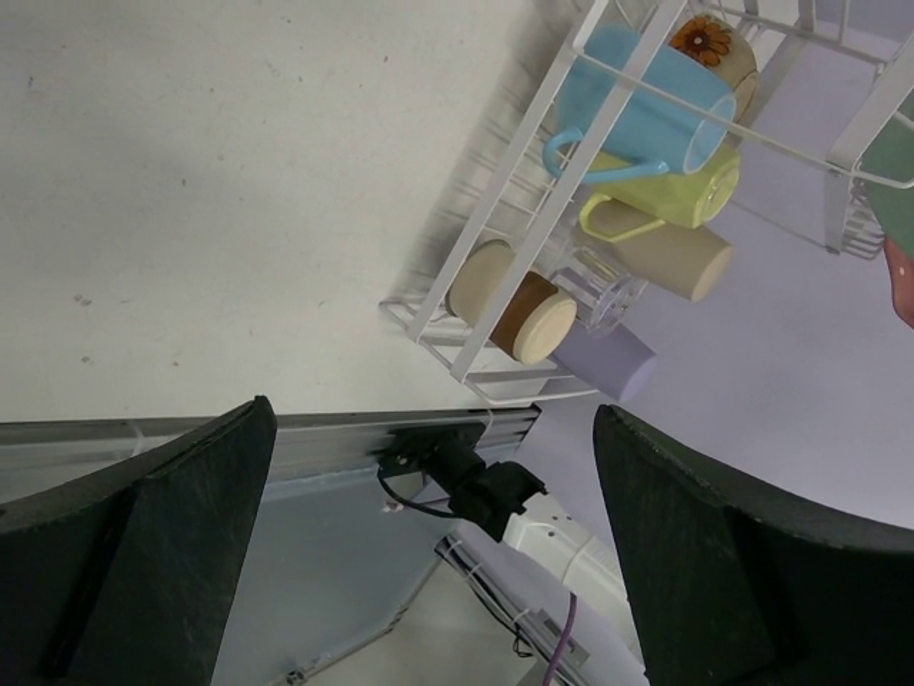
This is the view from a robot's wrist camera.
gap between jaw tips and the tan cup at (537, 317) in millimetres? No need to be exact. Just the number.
281
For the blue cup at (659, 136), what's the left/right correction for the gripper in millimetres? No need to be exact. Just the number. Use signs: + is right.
+139
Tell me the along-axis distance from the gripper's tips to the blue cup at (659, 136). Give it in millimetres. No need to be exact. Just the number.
266
